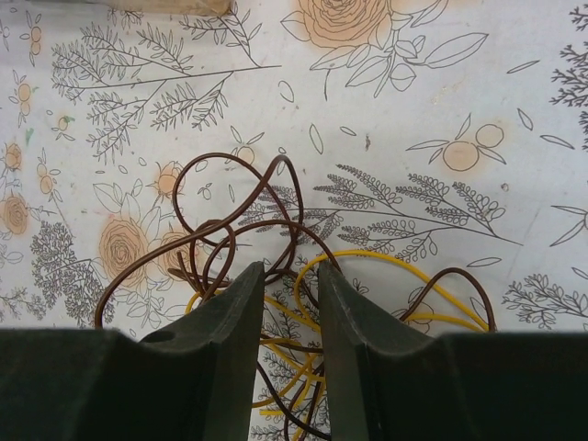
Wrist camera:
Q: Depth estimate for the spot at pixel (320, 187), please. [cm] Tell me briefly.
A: The spot at pixel (320, 187) sits about 15.0cm away.
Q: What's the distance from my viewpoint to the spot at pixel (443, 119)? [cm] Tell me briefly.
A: The depth is 12.8cm.
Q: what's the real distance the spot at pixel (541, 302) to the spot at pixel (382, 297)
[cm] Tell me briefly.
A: They're about 5.4cm apart.
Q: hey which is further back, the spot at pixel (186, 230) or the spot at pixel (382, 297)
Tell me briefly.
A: The spot at pixel (186, 230) is deeper.
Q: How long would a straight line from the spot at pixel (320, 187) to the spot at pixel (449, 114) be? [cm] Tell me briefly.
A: Straight line: 5.5cm.
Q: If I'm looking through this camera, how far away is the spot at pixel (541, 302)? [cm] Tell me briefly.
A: Approximately 12.1cm.
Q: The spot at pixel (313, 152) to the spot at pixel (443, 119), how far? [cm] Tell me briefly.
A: Straight line: 5.1cm.
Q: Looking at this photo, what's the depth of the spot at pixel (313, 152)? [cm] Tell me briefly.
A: About 15.0cm from the camera.
